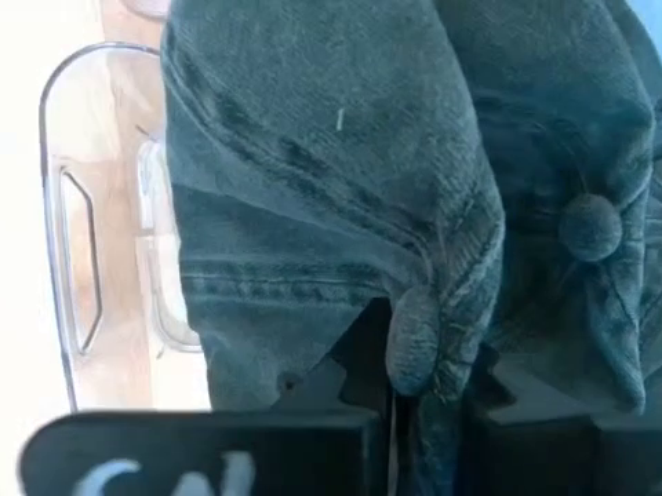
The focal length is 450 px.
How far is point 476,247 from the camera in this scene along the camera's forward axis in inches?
3.12

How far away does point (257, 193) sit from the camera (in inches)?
4.51

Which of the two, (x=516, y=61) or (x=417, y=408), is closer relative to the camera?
(x=417, y=408)

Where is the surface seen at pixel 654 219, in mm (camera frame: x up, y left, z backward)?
(11, -127, -170)

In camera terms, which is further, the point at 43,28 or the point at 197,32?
the point at 43,28

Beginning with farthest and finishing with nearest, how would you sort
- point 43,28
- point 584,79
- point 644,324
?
point 43,28
point 644,324
point 584,79

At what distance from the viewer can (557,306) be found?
0.122 meters

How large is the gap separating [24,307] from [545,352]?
28.5 cm

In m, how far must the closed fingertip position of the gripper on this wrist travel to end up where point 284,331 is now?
0.033

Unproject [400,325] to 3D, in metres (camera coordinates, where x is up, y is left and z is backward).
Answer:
(-0.013, -0.012, -0.076)

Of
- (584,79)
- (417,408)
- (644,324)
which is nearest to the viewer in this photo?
(417,408)

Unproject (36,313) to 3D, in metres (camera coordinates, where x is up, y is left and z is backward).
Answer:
(-0.039, 0.176, -0.273)

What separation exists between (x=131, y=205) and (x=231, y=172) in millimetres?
191

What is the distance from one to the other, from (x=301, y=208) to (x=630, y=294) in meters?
0.087

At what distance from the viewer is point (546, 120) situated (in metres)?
0.108

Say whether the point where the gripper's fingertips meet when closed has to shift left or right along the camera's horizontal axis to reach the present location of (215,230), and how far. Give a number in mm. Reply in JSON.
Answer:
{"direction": "left", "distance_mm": 47}

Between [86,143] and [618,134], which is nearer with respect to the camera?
[618,134]

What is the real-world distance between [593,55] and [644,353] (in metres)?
0.120

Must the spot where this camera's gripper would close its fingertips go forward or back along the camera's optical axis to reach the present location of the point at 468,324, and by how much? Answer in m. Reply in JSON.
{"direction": "back", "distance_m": 0.033}

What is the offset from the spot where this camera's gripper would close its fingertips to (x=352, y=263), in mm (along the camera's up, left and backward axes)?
(15, 9, 0)

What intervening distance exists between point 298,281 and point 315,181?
3.1 centimetres

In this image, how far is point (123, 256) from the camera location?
0.281 meters

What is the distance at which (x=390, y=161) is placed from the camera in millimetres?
89

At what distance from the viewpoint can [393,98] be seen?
86 mm

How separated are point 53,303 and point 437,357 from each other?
0.899 ft

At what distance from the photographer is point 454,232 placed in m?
0.082

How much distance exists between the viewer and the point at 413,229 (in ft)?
0.295
